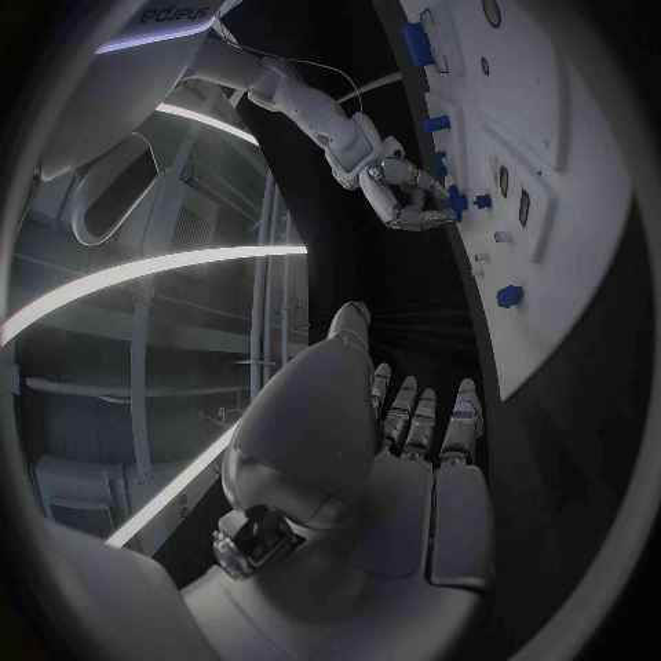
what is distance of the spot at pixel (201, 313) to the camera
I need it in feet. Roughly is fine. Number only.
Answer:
6
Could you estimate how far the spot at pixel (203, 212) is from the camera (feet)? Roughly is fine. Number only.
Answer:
6
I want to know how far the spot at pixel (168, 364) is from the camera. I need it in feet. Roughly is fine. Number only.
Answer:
5
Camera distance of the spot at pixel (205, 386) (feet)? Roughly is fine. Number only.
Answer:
6
